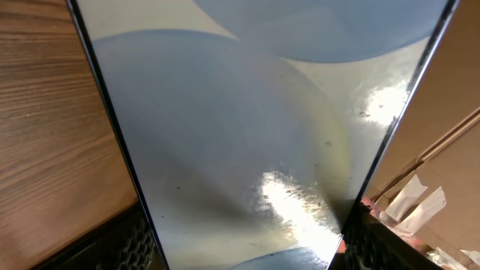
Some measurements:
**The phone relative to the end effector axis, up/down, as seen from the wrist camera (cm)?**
Nudge it 5.5 centimeters up.

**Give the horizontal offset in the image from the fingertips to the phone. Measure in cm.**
About 0.5 centimeters to the right, I think.

